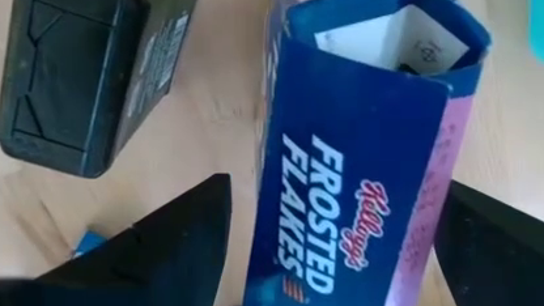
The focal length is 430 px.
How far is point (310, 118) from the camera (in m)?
0.069
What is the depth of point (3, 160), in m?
0.209
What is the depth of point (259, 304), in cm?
8.7
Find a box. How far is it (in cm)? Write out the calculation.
Pixel: (378, 45)
Endpoints: (258, 153), (452, 170)
Apparent size = sqrt((452 - 258)^2 + (170 - 153)^2) = 195 px
True size ≈ 3.4 cm
Distance from the camera = focal length * true size / apparent size = 430 * 3.4 / 195 = 7.5 cm
